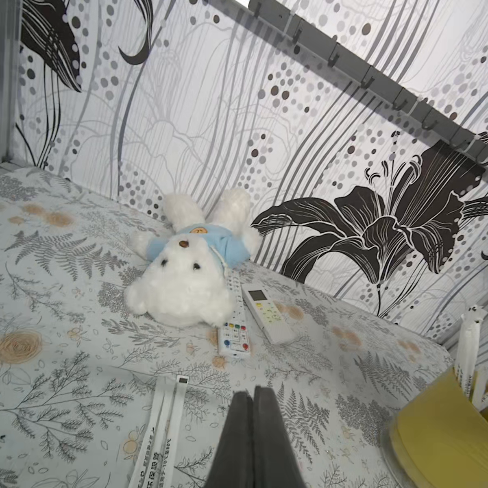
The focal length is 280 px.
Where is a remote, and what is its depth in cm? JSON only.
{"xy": [278, 332], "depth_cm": 47.6}
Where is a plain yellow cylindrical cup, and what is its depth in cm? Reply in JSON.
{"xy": [449, 449], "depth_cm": 32.9}
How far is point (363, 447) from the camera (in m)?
0.395
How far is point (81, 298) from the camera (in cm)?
37.1
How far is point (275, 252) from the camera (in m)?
0.685
